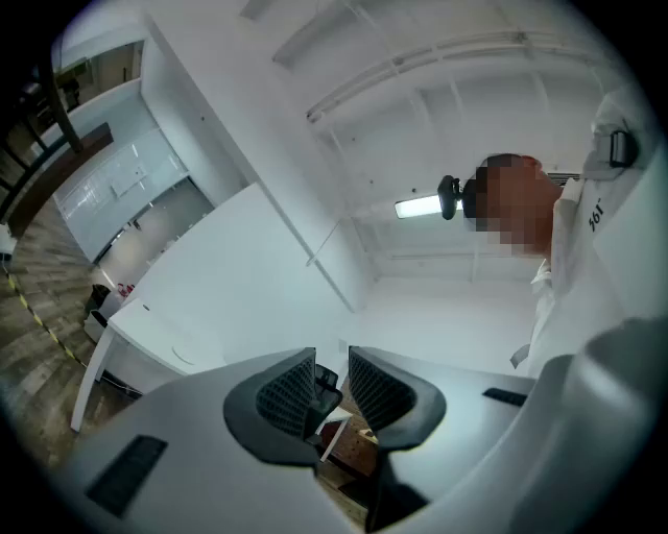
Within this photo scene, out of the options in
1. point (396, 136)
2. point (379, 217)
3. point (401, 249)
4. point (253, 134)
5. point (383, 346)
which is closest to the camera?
point (253, 134)

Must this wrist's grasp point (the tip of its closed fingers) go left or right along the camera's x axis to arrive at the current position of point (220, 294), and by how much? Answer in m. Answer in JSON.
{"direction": "left", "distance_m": 0.981}

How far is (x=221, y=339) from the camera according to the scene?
1.148 meters

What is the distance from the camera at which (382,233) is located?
98.90 inches

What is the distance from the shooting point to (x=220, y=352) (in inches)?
44.30

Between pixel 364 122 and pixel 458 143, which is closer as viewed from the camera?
pixel 458 143

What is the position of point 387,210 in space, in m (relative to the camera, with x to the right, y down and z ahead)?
(0.784, -0.847, 2.160)

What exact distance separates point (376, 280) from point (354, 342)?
4.303ft

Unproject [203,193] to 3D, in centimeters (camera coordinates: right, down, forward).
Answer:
(-271.2, -154.7, 252.6)

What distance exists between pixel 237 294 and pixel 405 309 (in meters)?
2.333

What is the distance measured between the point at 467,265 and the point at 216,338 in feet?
10.784

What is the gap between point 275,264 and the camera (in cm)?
158.8

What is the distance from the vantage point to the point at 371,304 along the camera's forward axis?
9.002 feet

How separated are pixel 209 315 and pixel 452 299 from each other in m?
3.042

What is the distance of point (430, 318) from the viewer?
205.9 cm

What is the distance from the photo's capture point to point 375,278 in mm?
3075

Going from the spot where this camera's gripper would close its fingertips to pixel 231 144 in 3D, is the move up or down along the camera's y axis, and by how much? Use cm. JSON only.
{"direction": "up", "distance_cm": 130.0}

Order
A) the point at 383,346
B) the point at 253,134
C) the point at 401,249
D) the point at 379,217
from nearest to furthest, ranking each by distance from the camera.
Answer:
the point at 253,134, the point at 383,346, the point at 379,217, the point at 401,249

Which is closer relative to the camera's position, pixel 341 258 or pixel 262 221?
pixel 262 221

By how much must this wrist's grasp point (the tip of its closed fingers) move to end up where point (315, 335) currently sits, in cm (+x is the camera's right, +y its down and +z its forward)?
(-25.3, 84.8, 188.9)

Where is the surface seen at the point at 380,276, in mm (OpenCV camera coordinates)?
(937, 182, 3106)

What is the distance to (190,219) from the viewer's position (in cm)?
240.9

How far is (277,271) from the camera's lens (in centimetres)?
160.8

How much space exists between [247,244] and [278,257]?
346mm

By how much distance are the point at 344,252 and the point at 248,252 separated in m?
1.393

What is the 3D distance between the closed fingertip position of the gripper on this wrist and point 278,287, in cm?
162.4

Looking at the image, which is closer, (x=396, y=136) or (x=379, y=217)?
(x=396, y=136)
